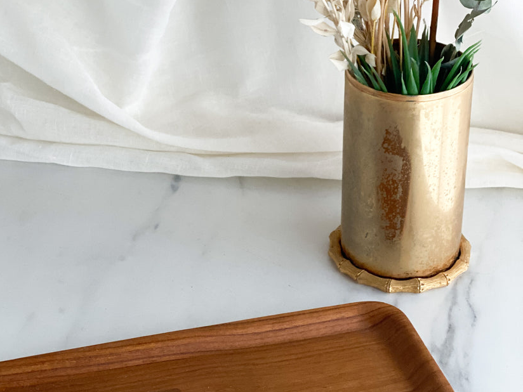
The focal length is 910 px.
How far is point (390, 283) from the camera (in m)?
0.814
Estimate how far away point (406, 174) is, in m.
0.767
